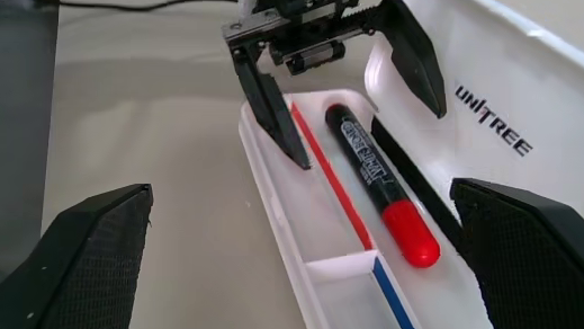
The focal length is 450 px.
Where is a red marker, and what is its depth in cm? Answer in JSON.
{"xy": [403, 221], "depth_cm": 23.0}
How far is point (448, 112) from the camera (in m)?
0.238
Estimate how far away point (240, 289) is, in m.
0.210
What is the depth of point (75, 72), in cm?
36.7
